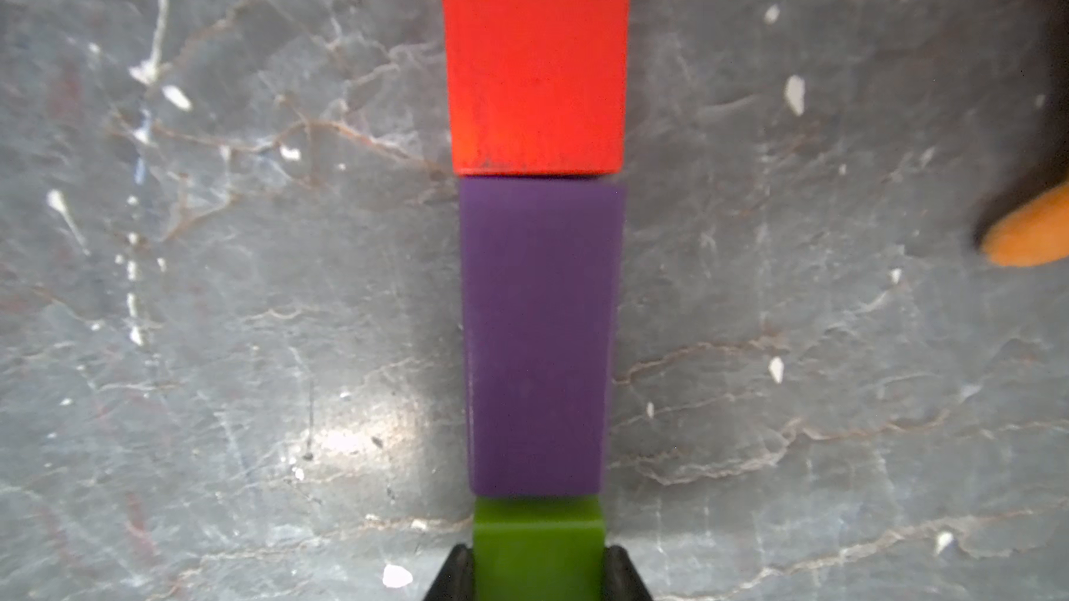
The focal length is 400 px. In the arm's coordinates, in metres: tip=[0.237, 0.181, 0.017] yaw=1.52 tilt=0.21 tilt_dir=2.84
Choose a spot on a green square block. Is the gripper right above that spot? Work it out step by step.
Green square block: pixel (536, 564)
Where the gripper would land: (549, 562)
Error right in the picture ≈ -0.003 m
Error up in the picture ≈ 0.006 m
Picture right, in the arm's axes = (cos(yaw), sin(yaw)) = (cos(1.52), sin(1.52)) = (0.051, 0.999)
Picture up, in the arm's axes = (-sin(yaw), cos(yaw)) = (-0.999, 0.051)
Move = error right × picture right + error up × picture up = -0.003 × (0.051, 0.999) + 0.006 × (-0.999, 0.051) = (-0.006, -0.003) m
Goal = tip + move = (0.237, 0.181) + (-0.006, -0.003) = (0.231, 0.178) m
Length of the move = √((-0.006)² + (-0.003)²) = 0.007 m
Lined up (within 0.02 m)? 0.007 < 0.02, so yes
